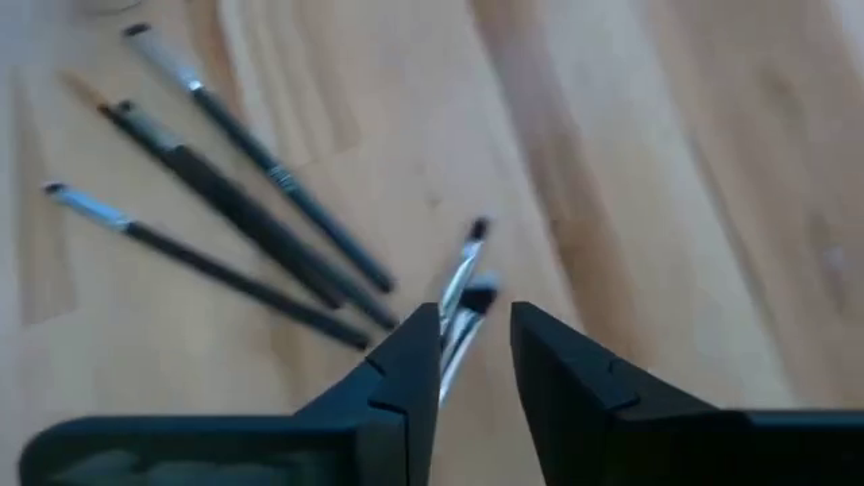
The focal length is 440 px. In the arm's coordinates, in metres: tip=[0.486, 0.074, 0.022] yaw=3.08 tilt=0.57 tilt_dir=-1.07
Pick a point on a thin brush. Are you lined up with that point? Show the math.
Thin brush: pixel (461, 270)
Where the gripper would land: (500, 314)
Error right in the picture ≈ -0.011 m
Error up in the picture ≈ 0.013 m
Picture right, in the arm's axes = (cos(yaw), sin(yaw)) = (cos(3.08), sin(3.08)) = (-0.998, 0.062)
Picture up, in the arm's axes = (-sin(yaw), cos(yaw)) = (-0.062, -0.998)
Move = error right * picture right + error up * picture up = -0.011 * (-0.998, 0.062) + 0.013 * (-0.062, -0.998) = (0.010, -0.014) m
Goal = tip + move = (0.486, 0.074) + (0.010, -0.014) = (0.496, 0.060) m
Length of the move = sqrt(0.010^2 + (-0.014)^2) = 0.017 m
Lined up (within 0.02 m)? 0.017 < 0.02, so yes
